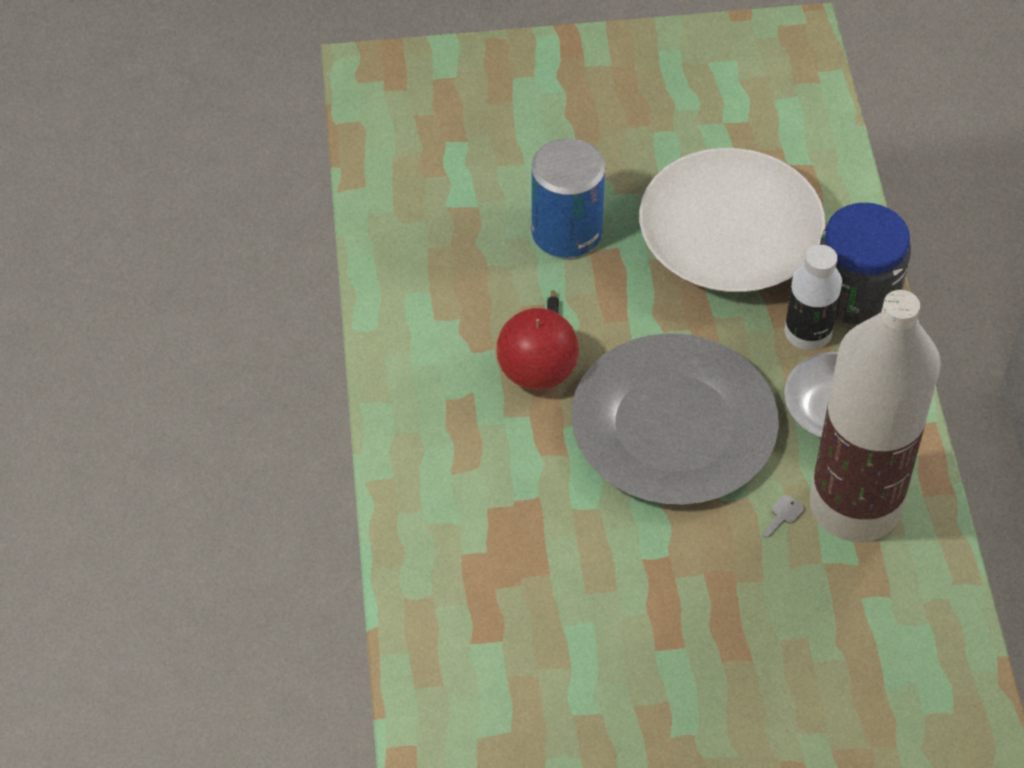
What is the distance between the camera and the bottle at column 874, row 422? Answer in centimetres. A rough figure will do. Spell it out.
Answer: One hundred eighty-seven centimetres
How far away does the key at column 784, row 513 sit from the point where this was shot? Answer in centimetres. A rough figure will do. Spell it out.
Answer: Two hundred four centimetres
Give me the range from the camera to the surface at column 913, row 270. Answer in centimetres. A rough figure will do. Spell it out.
Answer: Three hundred twenty-six centimetres
Find the depth of the can at column 567, row 197. Answer in centimetres. A rough figure will do. Spell it out.
Answer: Two hundred fourteen centimetres
Now find how far the key at column 784, row 513 is from the bottle at column 874, row 422. Answer in centimetres. A rough figure will do. Spell it out.
Answer: Twenty centimetres
Looking at this photo, what's the depth of the surface at column 940, row 766? Answer in centimetres. A rough figure will do. Spell it out.
Answer: One hundred eighty-nine centimetres
At what distance from the camera does the surface at column 542, row 366 appear? Answer in centimetres. A rough figure will do. Spell it out.
Answer: Two hundred eight centimetres
What's the depth of the surface at column 888, row 284 in this frame? Answer in centimetres. A rough figure will do. Spell it out.
Answer: Two hundred twelve centimetres
